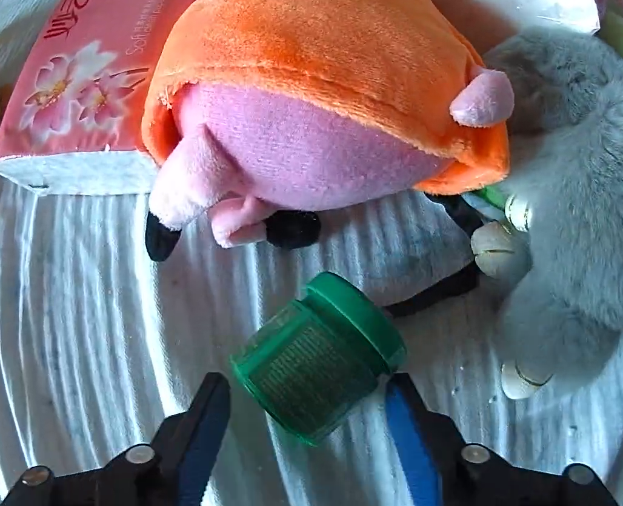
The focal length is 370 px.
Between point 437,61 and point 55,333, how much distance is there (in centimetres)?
18.1

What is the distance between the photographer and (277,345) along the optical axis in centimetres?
9.1

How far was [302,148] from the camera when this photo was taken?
93mm

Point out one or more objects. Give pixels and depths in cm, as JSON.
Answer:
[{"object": "grey plush", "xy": [595, 171], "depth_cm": 8.8}, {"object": "white ribbed bedspread", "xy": [44, 355], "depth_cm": 13.5}, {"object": "small green jar", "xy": [317, 355], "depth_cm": 8.9}]

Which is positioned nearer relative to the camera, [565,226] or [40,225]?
[565,226]

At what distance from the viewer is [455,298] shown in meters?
0.14

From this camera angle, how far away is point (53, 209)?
6.35 inches

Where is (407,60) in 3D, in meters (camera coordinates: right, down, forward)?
(0.024, -0.048, 0.082)

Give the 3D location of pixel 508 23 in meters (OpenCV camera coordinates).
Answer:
(0.089, -0.108, 0.130)

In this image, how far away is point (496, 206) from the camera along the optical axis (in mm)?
148

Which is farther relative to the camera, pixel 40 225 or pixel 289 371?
pixel 40 225

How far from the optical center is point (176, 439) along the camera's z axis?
0.245 ft

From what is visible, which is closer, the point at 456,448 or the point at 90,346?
the point at 456,448

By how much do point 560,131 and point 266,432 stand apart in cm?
15.2

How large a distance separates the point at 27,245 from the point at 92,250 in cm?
4.7

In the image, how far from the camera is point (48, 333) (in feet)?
0.46

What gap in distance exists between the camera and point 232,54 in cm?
7.9

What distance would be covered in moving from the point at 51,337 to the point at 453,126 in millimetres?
179
